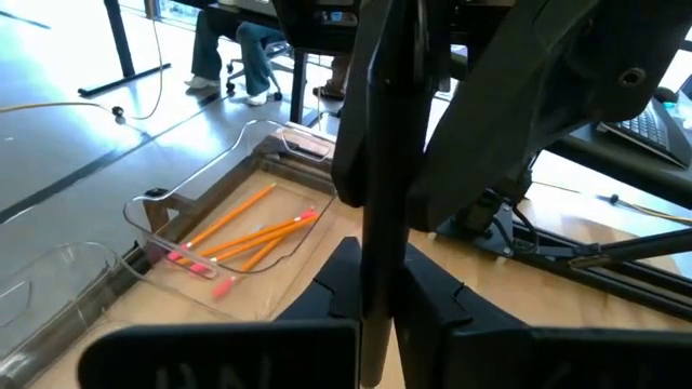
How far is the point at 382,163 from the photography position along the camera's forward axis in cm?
6.9

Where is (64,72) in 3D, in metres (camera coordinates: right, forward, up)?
(-2.119, 2.576, 0.934)

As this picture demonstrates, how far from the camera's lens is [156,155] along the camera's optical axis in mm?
2032

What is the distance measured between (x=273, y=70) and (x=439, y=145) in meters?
2.964

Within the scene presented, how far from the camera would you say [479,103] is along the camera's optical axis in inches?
2.85

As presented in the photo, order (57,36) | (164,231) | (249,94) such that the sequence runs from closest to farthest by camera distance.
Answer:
(164,231)
(249,94)
(57,36)

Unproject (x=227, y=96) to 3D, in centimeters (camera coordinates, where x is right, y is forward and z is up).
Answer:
(-94.6, 271.7, 79.2)

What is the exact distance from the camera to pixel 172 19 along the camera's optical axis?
3.314 metres

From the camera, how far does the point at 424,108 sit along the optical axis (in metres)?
0.063

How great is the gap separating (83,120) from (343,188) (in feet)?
8.902

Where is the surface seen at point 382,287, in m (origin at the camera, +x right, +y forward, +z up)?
(0.008, 0.085, -0.022)

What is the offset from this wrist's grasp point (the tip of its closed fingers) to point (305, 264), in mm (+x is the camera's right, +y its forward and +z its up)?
(-67, 348, -67)

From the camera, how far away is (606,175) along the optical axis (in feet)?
2.457

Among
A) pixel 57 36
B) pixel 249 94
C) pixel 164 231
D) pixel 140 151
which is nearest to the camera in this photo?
pixel 164 231

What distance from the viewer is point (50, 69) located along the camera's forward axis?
2.572 m

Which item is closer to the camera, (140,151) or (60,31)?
(140,151)

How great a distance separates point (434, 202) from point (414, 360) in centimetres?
3.6

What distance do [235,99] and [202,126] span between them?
1.499 ft

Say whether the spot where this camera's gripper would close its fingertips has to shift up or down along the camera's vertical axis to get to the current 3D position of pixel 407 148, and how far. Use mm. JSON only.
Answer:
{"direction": "up", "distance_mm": 29}

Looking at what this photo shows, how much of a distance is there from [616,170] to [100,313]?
92.0 cm

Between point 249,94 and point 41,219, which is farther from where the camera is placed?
point 249,94

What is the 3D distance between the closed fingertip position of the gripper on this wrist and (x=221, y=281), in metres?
0.354

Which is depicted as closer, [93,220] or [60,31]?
[93,220]

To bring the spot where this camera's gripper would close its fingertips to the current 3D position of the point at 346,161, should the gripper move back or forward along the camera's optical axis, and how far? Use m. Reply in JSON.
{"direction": "back", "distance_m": 0.034}

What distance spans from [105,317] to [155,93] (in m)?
2.674

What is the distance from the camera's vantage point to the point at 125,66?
2646 mm

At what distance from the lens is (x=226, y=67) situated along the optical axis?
2.783 m
